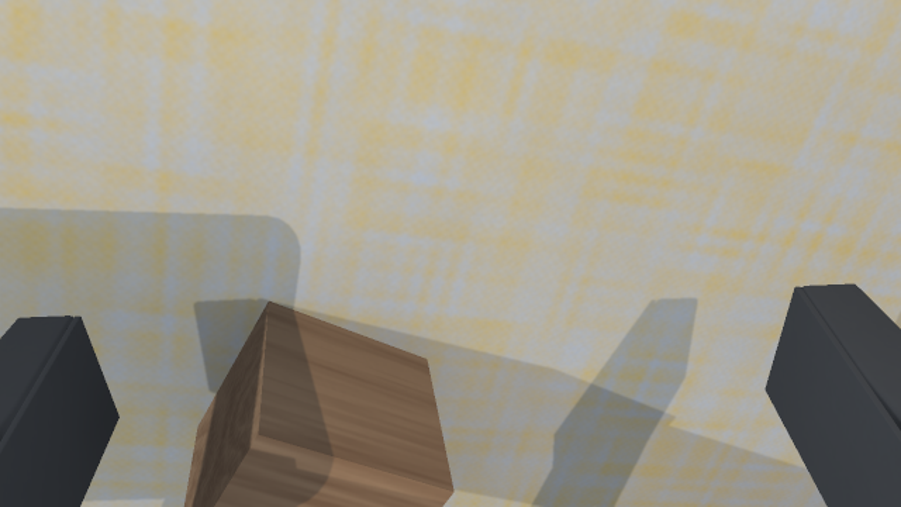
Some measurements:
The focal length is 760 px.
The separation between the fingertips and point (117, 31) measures 55 mm.
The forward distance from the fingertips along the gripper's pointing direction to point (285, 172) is 16 mm.
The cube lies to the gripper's left.
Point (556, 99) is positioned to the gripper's right.
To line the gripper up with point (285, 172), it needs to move 20 mm left.
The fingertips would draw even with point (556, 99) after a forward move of 21 mm.
